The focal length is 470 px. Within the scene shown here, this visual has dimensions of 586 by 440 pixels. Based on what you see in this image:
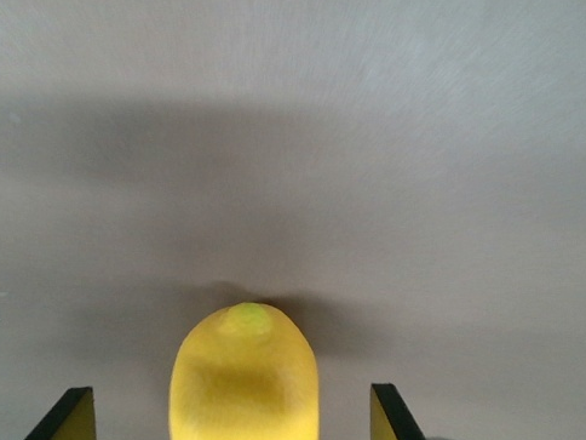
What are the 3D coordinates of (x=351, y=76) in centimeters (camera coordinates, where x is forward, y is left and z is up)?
(18.7, -2.3, 5.7)

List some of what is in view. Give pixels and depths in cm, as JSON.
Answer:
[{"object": "lemon", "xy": [245, 403], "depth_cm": 16.4}]

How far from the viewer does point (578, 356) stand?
0.718 ft

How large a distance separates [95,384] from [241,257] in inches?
4.04

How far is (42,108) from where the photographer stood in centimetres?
19.1

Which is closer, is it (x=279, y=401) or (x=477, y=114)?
(x=279, y=401)

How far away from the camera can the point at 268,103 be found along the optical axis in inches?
7.49

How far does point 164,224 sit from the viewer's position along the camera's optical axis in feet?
0.67

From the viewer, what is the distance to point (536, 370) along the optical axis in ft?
0.73

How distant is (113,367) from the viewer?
0.23 metres

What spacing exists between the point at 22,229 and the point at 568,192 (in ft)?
0.78

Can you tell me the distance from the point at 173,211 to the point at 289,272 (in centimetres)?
5.8

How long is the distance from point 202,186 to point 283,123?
0.143 feet

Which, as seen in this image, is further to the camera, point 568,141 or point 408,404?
point 408,404

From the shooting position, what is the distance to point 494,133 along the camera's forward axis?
0.19 m

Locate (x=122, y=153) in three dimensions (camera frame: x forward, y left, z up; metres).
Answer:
(0.196, 0.073, 0.029)

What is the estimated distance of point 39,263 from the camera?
211 millimetres

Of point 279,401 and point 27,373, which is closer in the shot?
point 279,401
